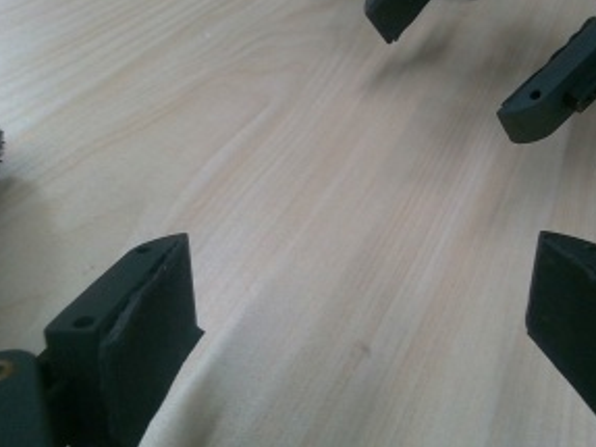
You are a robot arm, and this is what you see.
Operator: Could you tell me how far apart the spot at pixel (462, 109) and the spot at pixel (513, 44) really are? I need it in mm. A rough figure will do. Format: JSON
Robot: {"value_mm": 79}
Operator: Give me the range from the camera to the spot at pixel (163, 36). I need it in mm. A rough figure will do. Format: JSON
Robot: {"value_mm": 211}
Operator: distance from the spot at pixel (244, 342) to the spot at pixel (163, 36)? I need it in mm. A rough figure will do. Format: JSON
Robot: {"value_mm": 151}
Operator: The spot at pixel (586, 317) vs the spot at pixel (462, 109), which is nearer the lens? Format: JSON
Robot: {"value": "spot at pixel (586, 317)"}
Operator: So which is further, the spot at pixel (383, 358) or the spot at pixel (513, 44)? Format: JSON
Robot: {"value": "spot at pixel (513, 44)"}
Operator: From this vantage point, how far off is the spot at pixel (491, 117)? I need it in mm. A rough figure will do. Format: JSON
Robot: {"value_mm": 212}
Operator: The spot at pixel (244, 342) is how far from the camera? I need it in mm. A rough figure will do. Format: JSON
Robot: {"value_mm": 133}
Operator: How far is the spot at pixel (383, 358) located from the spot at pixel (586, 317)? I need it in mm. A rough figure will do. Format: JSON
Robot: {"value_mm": 69}
